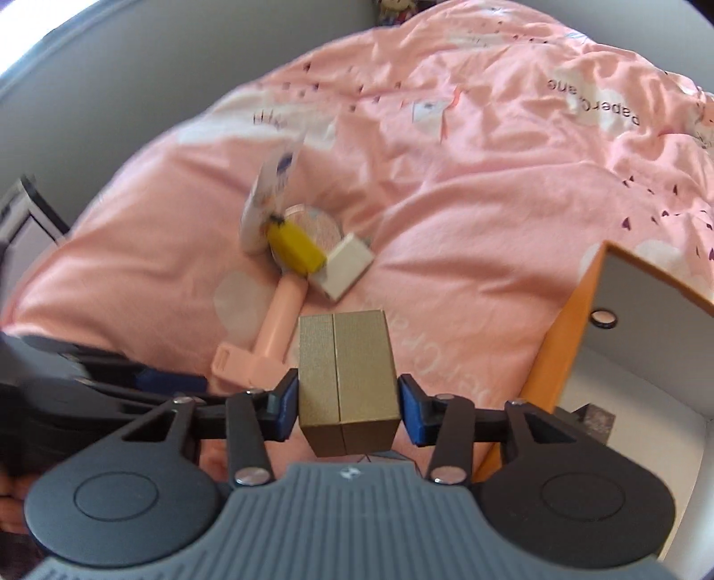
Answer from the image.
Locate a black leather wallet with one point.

I don't see any black leather wallet in this image.

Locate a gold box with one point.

(346, 357)

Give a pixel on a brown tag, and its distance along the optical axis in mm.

I don't see a brown tag.

